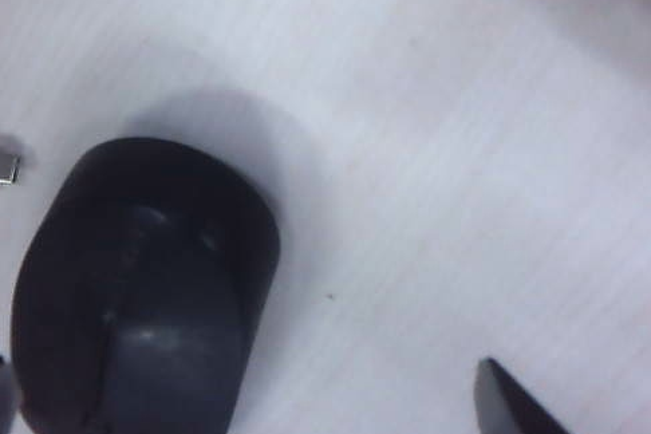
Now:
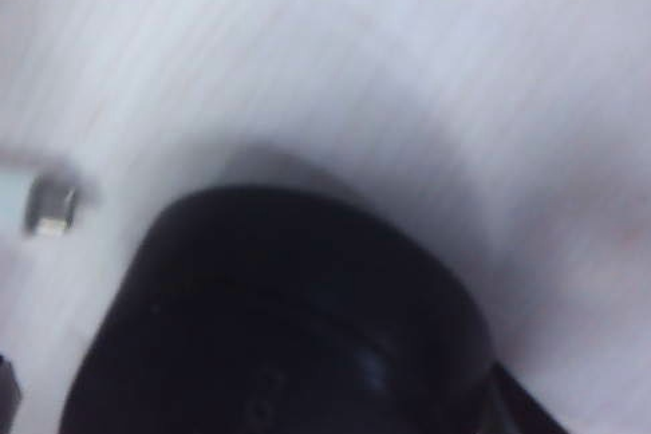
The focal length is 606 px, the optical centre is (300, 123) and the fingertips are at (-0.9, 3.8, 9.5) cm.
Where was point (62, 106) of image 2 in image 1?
[11, 102]
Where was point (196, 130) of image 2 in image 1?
[98, 113]
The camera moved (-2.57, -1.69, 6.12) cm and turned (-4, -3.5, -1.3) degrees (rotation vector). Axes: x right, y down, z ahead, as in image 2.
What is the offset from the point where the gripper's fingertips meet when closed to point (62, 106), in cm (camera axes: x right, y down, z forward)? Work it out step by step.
In image 1: (11, 102)
Lens distortion: small
With the camera's turn undone = (11, 102) rotated by (4, 3.5, 1.3) degrees = (55, 55)
Disparity in y = 55 - 106 = -51 px
Pixels from centre = 55 - 123 = -68 px
Depth = (focal length * move down - pixels from centre * move ahead) / disparity = (606 * (-1.69) - (-68) * 6.12) / (-51) = (-1024.14 - (-416.16)) / (-51) = -607.98 / (-51) = 11.9 cm
Right of the camera = (x - centre x) * depth / focal length = (62 - 300) * 11.9 / 606 = -4.7 cm
Down from the camera = (y - centre y) * depth / focal length = (106 - 123) * 11.9 / 606 = -0.3 cm
Offset = (right, down, depth) - fingertips = (-4.7, -0.3, 11.9) - (-0.9, 3.8, 9.5) = (-3.8, -4.1, 2.4) cm
Between the fingers? no
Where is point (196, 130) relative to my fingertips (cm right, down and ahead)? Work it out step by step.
In image 1: (98, 113)
Lens distortion: small
With the camera's turn undone = (98, 113) rotated by (4, 3.5, 1.3) degrees = (138, 67)
Disparity in y = 67 - 130 = -63 px
Pixels from centre = 67 - 123 = -56 px
Depth = (focal length * move down - pixels from centre * move ahead) / disparity = (606 * (-1.69) - (-56) * 6.12) / (-63) = (-1024.14 - (-342.72)) / (-63) = -681.42 / (-63) = 10.8 cm
Right of the camera = (x - centre x) * depth / focal length = (196 - 300) * 10.8 / 606 = -1.9 cm
Down from the camera = (y - centre y) * depth / focal length = (130 - 123) * 10.8 / 606 = 0.1 cm
Offset = (right, down, depth) - fingertips = (-1.9, 0.1, 10.8) - (-0.9, 3.8, 9.5) = (-1.0, -3.7, 1.3) cm
Between the fingers? no
